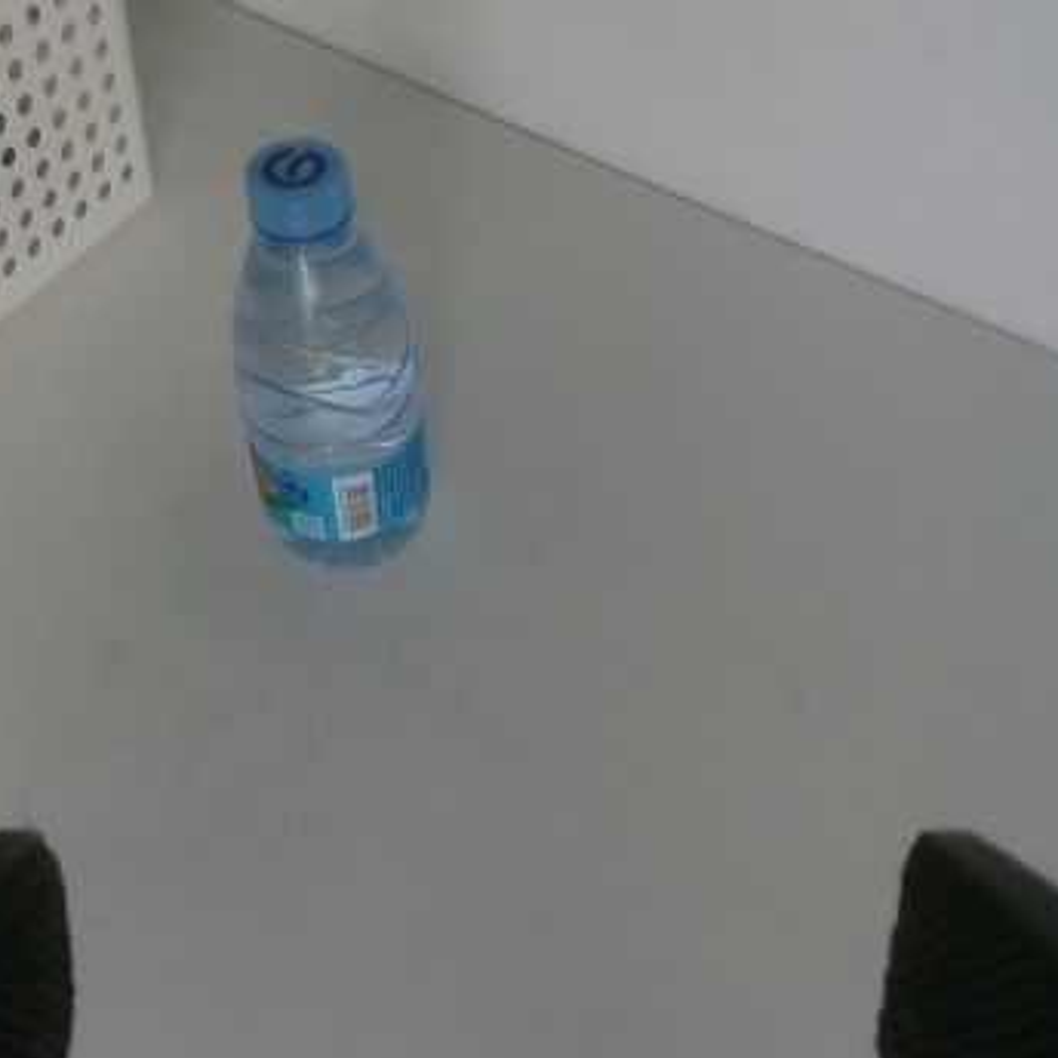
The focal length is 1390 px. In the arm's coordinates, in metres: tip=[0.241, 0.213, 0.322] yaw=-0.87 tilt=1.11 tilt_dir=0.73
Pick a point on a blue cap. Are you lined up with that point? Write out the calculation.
Blue cap: at (299, 173)
Where the gripper would land if lowered straight down: below the image
Error right in the image ~ -0.047 m
Error up in the image ~ 0.306 m
Image right, in the arm's axes = (cos(yaw), sin(yaw)) = (cos(-0.87), sin(-0.87)) = (0.645, -0.764)
Image up, in the arm's axes = (-sin(yaw), cos(yaw)) = (0.764, 0.645)
Move = error right * image right + error up * image up = -0.047 * (0.645, -0.764) + 0.306 * (0.764, 0.645) = (0.203, 0.233) m
New position = tip + move = (0.241, 0.213) + (0.203, 0.233) = (0.444, 0.446) m
Distance to move = sqrt(0.203**2 + 0.233**2) = 0.309 m
Lined up (within 0.02 m)? 0.309 >= 0.02, so no
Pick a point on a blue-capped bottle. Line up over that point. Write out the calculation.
Blue-capped bottle: at (327, 358)
Where the gripper would land if lowered straight down: below the image
Error right in the image ~ -0.042 m
Error up in the image ~ 0.289 m
Image right, in the arm's axes = (cos(yaw), sin(yaw)) = (cos(-0.87), sin(-0.87)) = (0.645, -0.764)
Image up, in the arm's axes = (-sin(yaw), cos(yaw)) = (0.764, 0.645)
Move = error right * image right + error up * image up = -0.042 * (0.645, -0.764) + 0.289 * (0.764, 0.645) = (0.194, 0.218) m
New position = tip + move = (0.241, 0.213) + (0.194, 0.218) = (0.435, 0.431) m
Distance to move = sqrt(0.194**2 + 0.218**2) = 0.292 m
Already lined up (within 0.02 m)? 0.292 >= 0.02, so no
